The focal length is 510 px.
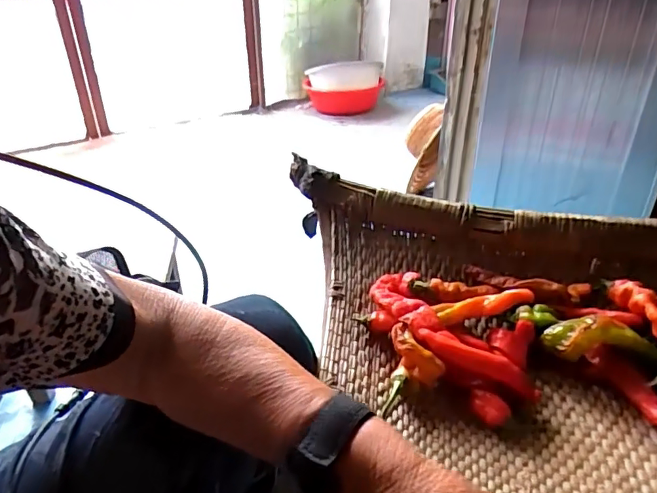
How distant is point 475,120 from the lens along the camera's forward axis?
1318 millimetres

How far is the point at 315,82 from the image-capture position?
8.821 ft

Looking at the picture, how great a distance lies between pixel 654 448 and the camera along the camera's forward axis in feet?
1.374

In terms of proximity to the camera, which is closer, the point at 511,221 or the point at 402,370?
the point at 402,370

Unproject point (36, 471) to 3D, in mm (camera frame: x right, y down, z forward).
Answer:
(-205, 158, 348)

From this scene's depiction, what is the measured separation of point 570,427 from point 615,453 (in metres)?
0.035

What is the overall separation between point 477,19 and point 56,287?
1008mm

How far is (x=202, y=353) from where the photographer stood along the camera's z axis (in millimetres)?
313

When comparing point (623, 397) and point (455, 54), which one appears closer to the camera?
point (623, 397)

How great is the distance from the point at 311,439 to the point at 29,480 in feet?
0.727

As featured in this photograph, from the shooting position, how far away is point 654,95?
3.730 ft

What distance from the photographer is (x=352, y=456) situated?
263 mm

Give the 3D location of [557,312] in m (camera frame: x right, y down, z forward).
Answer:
(0.225, 0.065, 0.509)

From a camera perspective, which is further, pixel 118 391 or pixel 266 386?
pixel 118 391

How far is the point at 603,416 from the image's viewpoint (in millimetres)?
445

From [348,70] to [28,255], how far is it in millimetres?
2337

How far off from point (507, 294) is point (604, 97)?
961mm

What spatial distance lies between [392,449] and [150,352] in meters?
0.160

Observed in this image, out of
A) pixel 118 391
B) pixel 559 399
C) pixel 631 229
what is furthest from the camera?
pixel 631 229

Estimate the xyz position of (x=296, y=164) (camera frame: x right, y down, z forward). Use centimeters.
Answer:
(-3.9, -9.9, 61.8)

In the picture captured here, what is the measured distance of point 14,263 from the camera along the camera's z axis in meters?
0.240

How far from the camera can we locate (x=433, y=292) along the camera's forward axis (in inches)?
19.98

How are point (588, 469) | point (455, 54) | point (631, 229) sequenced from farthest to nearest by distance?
1. point (455, 54)
2. point (631, 229)
3. point (588, 469)
